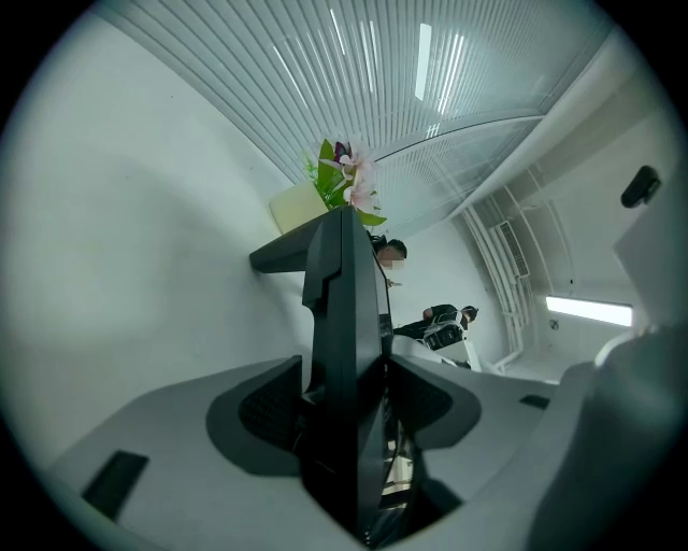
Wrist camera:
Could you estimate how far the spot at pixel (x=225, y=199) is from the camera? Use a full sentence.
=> The picture puts the spot at pixel (x=225, y=199) at a depth of 13.3 cm.
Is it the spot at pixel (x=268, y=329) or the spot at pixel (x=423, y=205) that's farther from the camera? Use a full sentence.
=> Between the spot at pixel (x=268, y=329) and the spot at pixel (x=423, y=205), the one lying at greater depth is the spot at pixel (x=423, y=205).
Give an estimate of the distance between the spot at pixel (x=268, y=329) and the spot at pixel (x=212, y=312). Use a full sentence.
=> The direct distance between the spot at pixel (x=268, y=329) and the spot at pixel (x=212, y=312) works out to 4.7 cm.
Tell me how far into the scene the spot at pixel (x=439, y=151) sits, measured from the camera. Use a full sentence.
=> Relative to the camera, the spot at pixel (x=439, y=151) sits at a depth of 58.4 cm.
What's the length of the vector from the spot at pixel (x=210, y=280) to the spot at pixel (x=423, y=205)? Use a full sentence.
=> The spot at pixel (x=423, y=205) lies at a distance from the spot at pixel (x=210, y=280) of about 156.4 cm.
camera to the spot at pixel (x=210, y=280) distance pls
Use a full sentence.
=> The spot at pixel (x=210, y=280) has a depth from the camera of 8.9 cm.
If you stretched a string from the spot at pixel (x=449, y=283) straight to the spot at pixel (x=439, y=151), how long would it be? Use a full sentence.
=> The actual distance between the spot at pixel (x=449, y=283) and the spot at pixel (x=439, y=151) is close to 240.1 cm.
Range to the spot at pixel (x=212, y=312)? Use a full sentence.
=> In this image, the depth of the spot at pixel (x=212, y=312) is roughly 8.1 cm.
